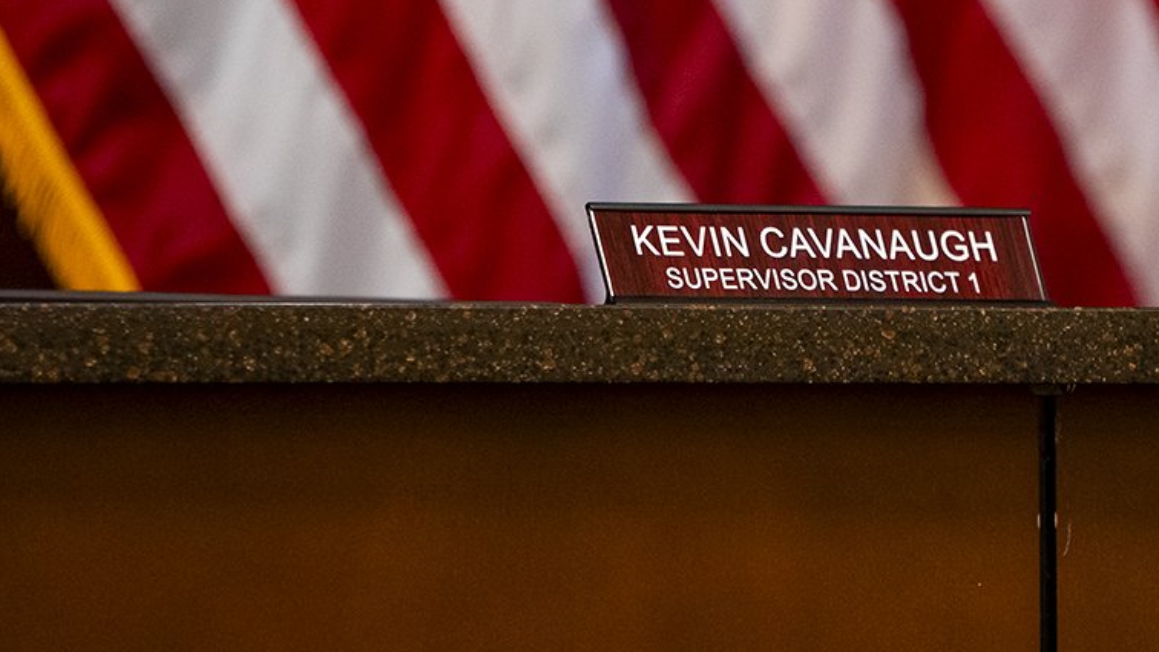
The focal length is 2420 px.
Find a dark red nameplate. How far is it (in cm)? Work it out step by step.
Pixel: (813, 255)
Edges: (597, 247), (1034, 260)
Size in the image = √((1034 - 597)² + (260 - 247)²) = 437 px
Physical size ≈ 24.5 cm
Depth = focal length × physical size / size in the image = 2420 × 24.5 / 437 = 135.7 cm
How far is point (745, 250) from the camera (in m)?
1.351
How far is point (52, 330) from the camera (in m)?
1.206
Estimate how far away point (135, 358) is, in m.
1.207
